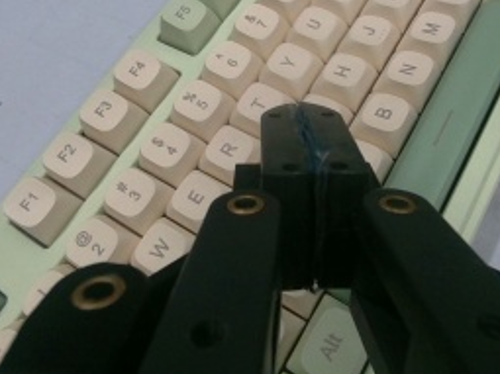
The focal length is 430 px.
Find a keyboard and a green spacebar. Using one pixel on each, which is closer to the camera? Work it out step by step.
Keyboard: pixel (397, 28), depth ≈ 15.1 cm
Green spacebar: pixel (428, 163), depth ≈ 12.5 cm
Comparison: 12.5 < 15.1
Closer: green spacebar
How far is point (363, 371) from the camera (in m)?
0.111
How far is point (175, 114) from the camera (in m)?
0.144
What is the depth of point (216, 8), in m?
0.163
